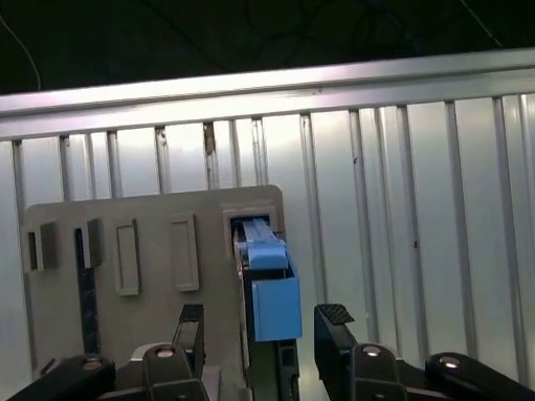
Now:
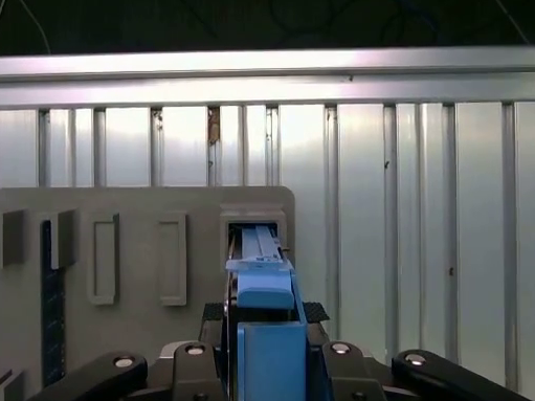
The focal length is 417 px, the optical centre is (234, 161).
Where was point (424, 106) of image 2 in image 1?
[382, 109]
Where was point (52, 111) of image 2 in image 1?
[71, 136]
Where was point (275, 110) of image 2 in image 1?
[260, 121]
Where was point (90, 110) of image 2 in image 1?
[104, 133]
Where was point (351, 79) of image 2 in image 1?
[320, 91]
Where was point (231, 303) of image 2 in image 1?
[244, 268]
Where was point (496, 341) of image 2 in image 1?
[455, 298]
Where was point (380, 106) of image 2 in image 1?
[346, 112]
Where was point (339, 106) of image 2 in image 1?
[312, 114]
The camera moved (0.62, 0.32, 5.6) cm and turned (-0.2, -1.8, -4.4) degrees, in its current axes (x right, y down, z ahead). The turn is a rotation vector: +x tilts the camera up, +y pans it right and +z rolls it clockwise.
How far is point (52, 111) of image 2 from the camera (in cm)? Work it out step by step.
Match in image 1: (71, 136)
Lens distortion: small
Without the rotation = (71, 136) rotated by (0.2, 1.8, 4.4) degrees = (88, 123)
Shift in x = 88 - 52 = 36 px
Pixels from centre = 88 - 234 = -146 px
Depth = (focal length * move right - pixels from centre * move ahead) / shift = (417 * 0.62 - (-146) * 5.6) / 36 = (258.54 - (-817.6)) / 36 = 1076.14 / 36 = 29.9 cm
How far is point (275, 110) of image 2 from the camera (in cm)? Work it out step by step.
Match in image 1: (260, 121)
Lens distortion: small
Without the rotation = (260, 121) rotated by (0.2, 1.8, 4.4) degrees = (276, 122)
Shift in y = 122 - 110 = 12 px
Pixels from centre = 122 - 161 = -39 px
Depth = (focal length * move down - pixels from centre * move ahead) / shift = (417 * 0.32 - (-39) * 5.6) / 12 = (133.44 - (-218.4)) / 12 = 351.84 / 12 = 29.3 cm
